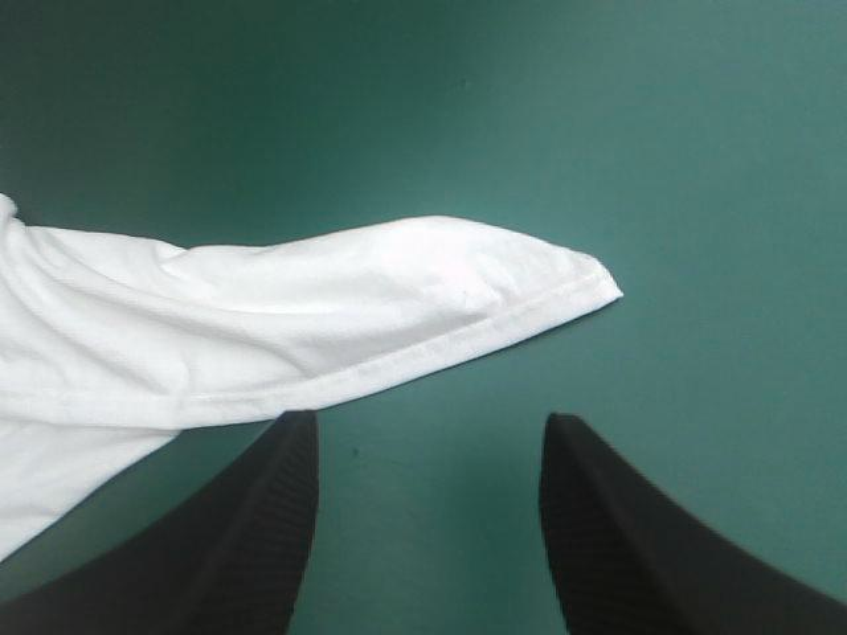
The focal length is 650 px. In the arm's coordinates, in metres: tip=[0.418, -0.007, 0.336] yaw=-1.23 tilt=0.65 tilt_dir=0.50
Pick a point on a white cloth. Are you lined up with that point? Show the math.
White cloth: at (136, 340)
Where the gripper would land, going straight down: (472, 471)
Offset right in the picture ≈ -0.201 m
Offset up in the picture ≈ 0.071 m
Picture right, in the arm's axes = (cos(yaw), sin(yaw)) = (cos(-1.23), sin(-1.23)) = (0.334, -0.942)
Picture up, in the arm's axes = (-sin(yaw), cos(yaw)) = (0.942, 0.334)
Move = offset right × picture right + offset up × picture up = -0.201 × (0.334, -0.942) + 0.071 × (0.942, 0.334) = (0.000, 0.213) m
Goal = tip + move = (0.418, -0.007) + (0.000, 0.213) = (0.418, 0.206) m
Distance to move = √(0.000² + 0.213²) = 0.213 m
Lined up (within 0.02 m)? 0.213 ≥ 0.02, so no
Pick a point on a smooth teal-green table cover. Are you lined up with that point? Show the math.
Smooth teal-green table cover: at (663, 138)
Where the gripper would land, going straight down: (472, 471)
Offset right in the picture ≈ 0.117 m
Offset up in the picture ≈ 0.201 m
Picture right, in the arm's axes = (cos(yaw), sin(yaw)) = (cos(-1.23), sin(-1.23)) = (0.334, -0.942)
Picture up, in the arm's axes = (-sin(yaw), cos(yaw)) = (0.942, 0.334)
Move = offset right × picture right + offset up × picture up = 0.117 × (0.334, -0.942) + 0.201 × (0.942, 0.334) = (0.228, -0.043) m
Goal = tip + move = (0.418, -0.007) + (0.228, -0.043) = (0.646, -0.050) m
Distance to move = √(0.228² + (-0.043)²) = 0.232 m
Lined up (within 0.02 m)? 0.232 ≥ 0.02, so no
